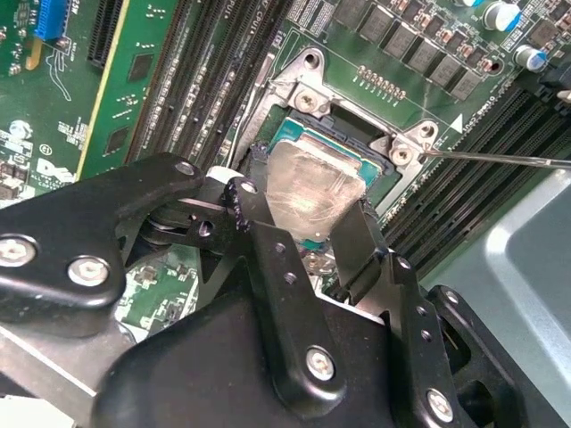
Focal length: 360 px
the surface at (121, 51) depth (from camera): 102 mm.
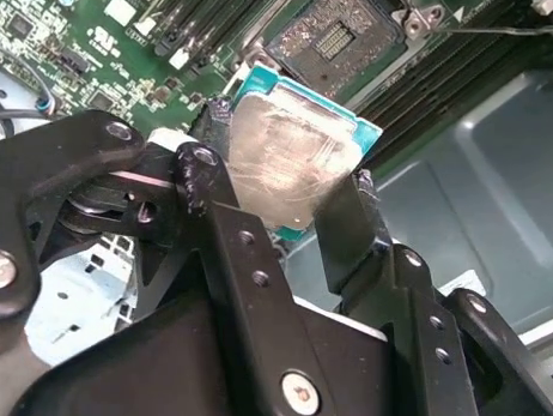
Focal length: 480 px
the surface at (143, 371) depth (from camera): 62 mm.
